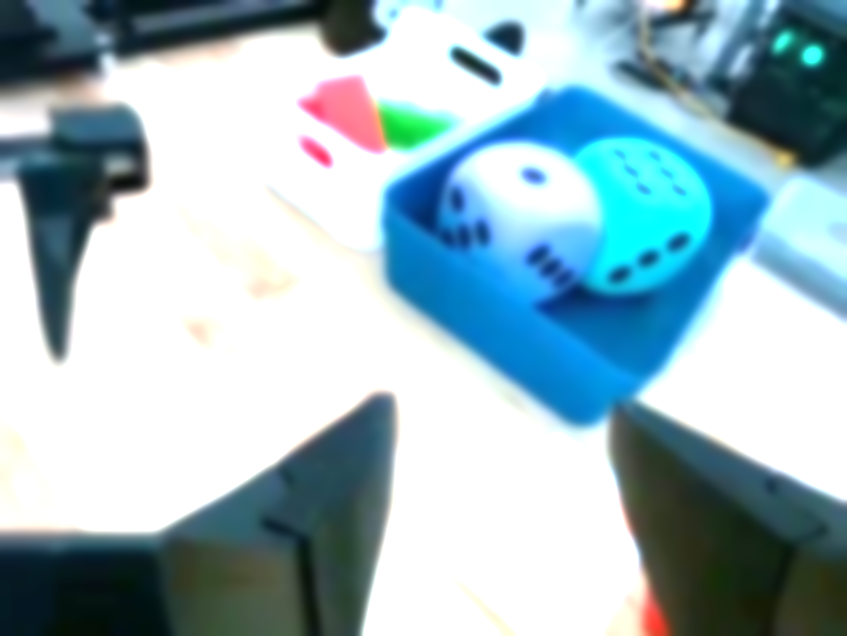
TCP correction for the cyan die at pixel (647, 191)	4.4 in right, 0.2 in up
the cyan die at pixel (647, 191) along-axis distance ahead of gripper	10.7 in
